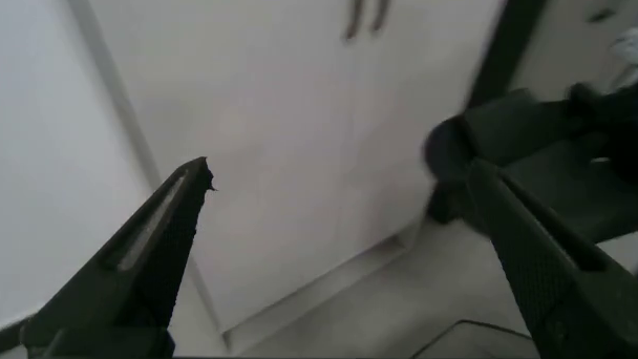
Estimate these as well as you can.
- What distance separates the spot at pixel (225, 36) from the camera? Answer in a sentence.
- From where the picture was taken, the spot at pixel (225, 36) is about 24.1 cm away.
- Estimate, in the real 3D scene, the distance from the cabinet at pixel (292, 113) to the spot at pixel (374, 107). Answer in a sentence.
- A straight line from the cabinet at pixel (292, 113) to the spot at pixel (374, 107) would be 11.5 cm long.
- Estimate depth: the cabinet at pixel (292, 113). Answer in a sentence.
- The estimated depth of the cabinet at pixel (292, 113) from the camera is 32.0 cm.
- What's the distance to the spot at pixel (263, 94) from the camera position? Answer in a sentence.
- Judging by eye, the spot at pixel (263, 94) is 28.9 cm from the camera.
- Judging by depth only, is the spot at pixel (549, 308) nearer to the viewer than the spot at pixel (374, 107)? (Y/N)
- Y
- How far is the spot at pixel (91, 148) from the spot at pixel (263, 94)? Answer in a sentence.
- The straight-line distance between the spot at pixel (91, 148) and the spot at pixel (263, 94) is 13.3 cm.
